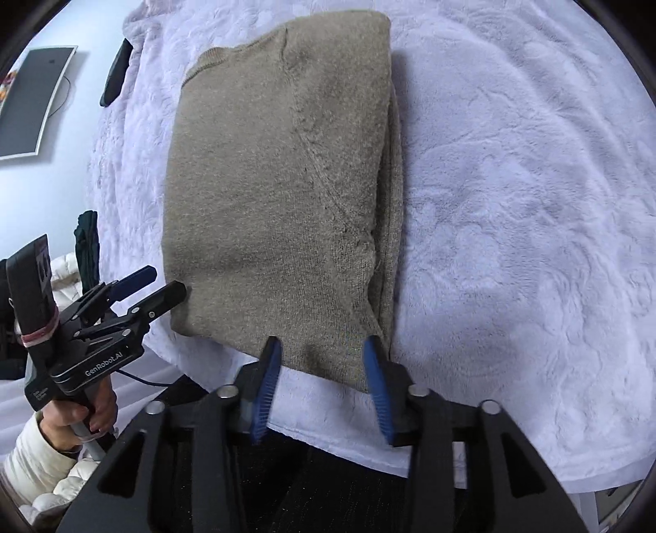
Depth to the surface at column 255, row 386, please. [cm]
8.4
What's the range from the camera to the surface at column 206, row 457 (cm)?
4.9
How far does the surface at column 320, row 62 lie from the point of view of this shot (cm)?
9.9
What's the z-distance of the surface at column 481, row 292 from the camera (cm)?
12.2
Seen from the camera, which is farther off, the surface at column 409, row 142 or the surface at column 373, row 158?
surface at column 409, row 142
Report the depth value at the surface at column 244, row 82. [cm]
14.3
